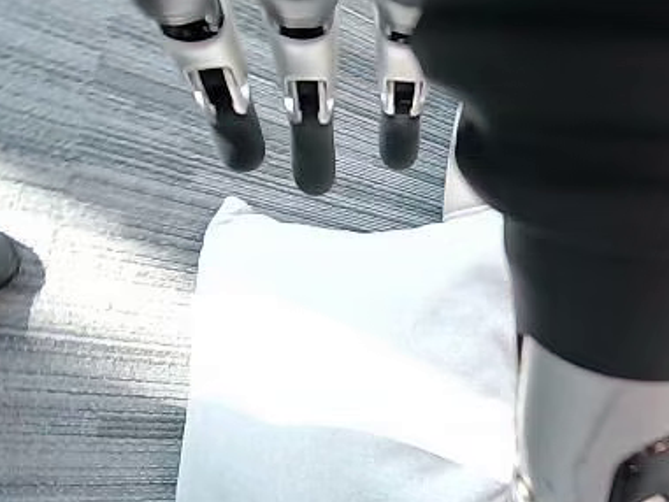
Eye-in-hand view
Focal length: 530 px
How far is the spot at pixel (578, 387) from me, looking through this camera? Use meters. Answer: Around 0.068 meters
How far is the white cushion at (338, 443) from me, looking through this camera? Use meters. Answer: Around 0.354 meters
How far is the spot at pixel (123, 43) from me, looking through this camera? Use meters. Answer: Around 0.592 meters
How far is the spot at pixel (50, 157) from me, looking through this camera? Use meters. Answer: Around 0.559 meters
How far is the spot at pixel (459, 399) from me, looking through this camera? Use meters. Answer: Around 0.309 meters
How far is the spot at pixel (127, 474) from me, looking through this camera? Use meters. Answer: Around 0.542 meters
